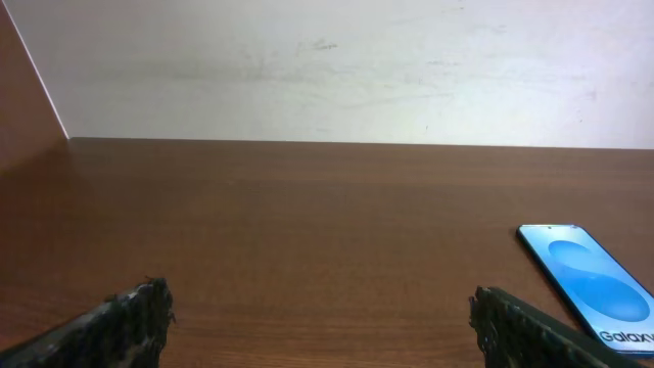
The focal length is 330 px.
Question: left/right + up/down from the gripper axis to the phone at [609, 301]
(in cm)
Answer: right: 25.3 / down: 15.1

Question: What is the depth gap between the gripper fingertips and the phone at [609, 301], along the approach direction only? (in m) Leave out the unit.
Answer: 0.148

